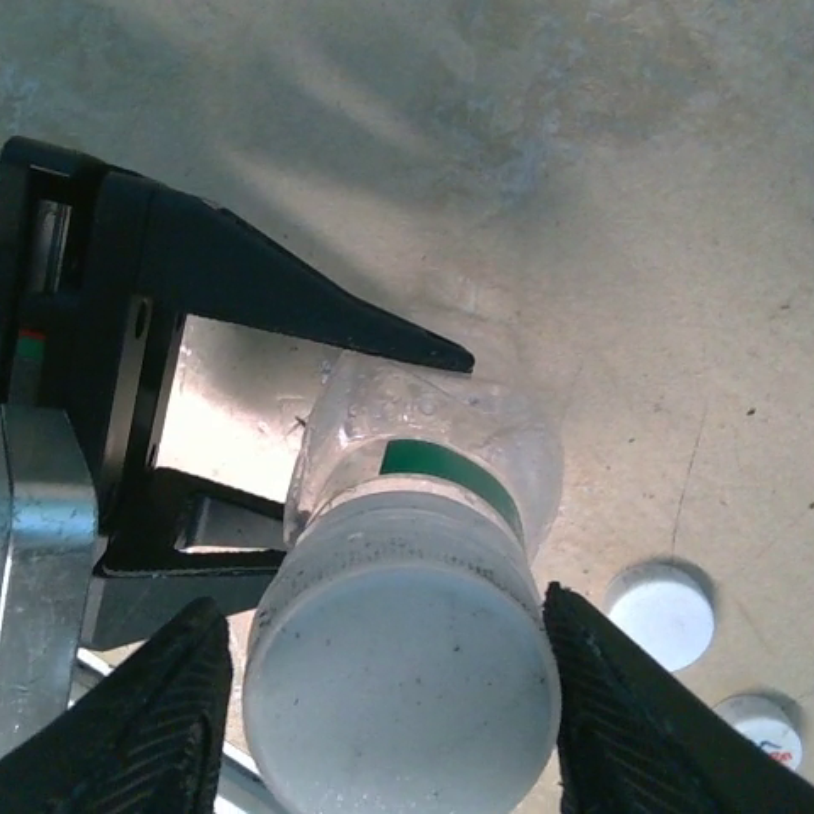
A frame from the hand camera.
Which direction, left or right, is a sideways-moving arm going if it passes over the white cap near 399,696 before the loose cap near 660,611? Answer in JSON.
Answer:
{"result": "right"}
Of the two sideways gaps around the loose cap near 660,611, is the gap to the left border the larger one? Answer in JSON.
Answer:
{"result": "yes"}
